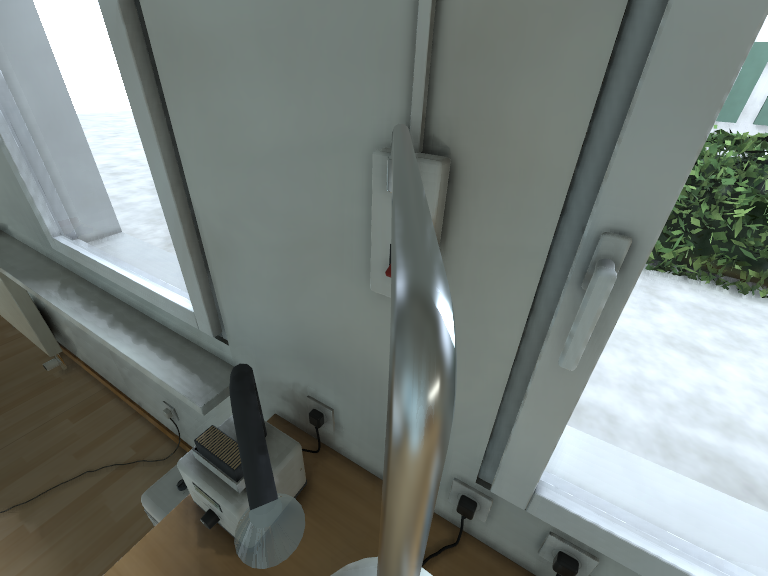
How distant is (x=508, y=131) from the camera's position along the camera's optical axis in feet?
1.312

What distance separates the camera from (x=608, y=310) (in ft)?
1.340

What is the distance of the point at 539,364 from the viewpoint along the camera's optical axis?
1.601ft

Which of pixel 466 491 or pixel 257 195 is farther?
pixel 466 491

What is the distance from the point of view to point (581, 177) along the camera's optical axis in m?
0.393

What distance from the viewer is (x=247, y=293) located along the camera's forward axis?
844 millimetres

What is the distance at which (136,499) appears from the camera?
62.58 inches

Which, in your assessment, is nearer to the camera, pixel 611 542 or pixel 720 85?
pixel 720 85

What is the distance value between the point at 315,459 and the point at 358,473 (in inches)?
4.80

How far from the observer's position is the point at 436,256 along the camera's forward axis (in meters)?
0.125

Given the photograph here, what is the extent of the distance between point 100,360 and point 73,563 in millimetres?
952

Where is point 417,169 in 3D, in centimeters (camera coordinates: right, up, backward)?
(2.2, 7.8, -23.3)

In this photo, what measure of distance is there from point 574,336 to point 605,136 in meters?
0.213

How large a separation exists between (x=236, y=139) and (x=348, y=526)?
2.790 ft

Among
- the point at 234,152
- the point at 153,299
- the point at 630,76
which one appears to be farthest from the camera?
the point at 153,299

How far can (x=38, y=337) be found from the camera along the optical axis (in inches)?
80.10

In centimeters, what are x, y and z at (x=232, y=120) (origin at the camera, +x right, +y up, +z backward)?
(-26.5, 29.3, -61.7)

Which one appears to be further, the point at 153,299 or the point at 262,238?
the point at 153,299

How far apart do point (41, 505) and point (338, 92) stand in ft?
7.141

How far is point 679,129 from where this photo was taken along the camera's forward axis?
31.0cm

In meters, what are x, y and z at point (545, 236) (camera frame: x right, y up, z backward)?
(0.197, 0.063, -0.430)

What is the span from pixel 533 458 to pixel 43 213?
1.779 m

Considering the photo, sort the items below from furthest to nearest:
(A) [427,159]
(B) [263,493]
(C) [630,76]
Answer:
(B) [263,493] > (A) [427,159] > (C) [630,76]
